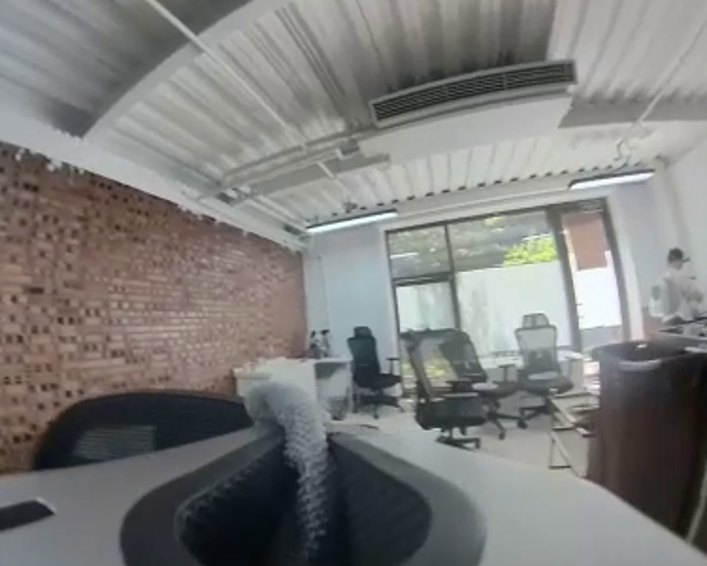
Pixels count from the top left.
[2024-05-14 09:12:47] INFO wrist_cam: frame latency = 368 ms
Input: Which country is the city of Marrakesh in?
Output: Marrakesh is in Morocco.
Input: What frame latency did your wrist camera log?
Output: The logged frame latency was 368 ms.
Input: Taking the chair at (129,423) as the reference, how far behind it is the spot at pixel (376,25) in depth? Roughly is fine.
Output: about 4ft
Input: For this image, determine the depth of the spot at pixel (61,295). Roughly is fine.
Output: about 4ft
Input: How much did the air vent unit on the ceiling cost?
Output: Can't tell from a photo.
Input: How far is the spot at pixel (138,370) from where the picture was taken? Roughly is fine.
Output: about 6ft
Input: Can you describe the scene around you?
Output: I'm looking across an office-like room with a brick wall on the left, a corrugated ceiling and tall windows at the back. Several dark office chairs stand on the pale floor, and a person is at the far right. Close to me there is a pale surface, with a dark, curved object and a clear, bumpy strip at the bottom of the view.
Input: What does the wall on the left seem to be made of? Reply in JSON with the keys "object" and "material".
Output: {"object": "left wall", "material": "brick"}
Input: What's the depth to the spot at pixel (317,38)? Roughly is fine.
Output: about 5ft
